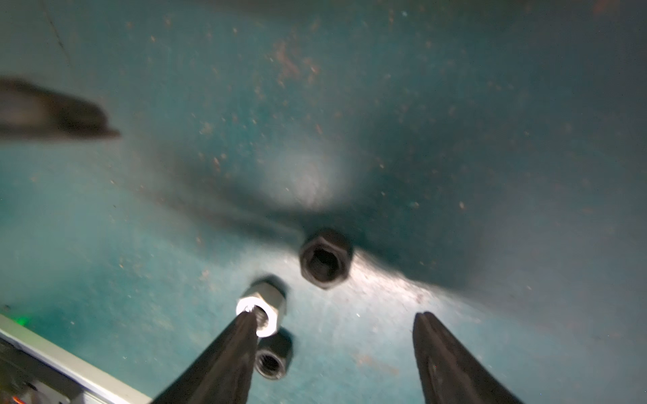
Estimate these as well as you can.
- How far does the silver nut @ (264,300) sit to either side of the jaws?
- left: 3.7 centimeters
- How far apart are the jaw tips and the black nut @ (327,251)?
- 3.1 centimeters
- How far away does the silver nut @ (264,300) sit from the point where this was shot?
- 12.3 centimeters
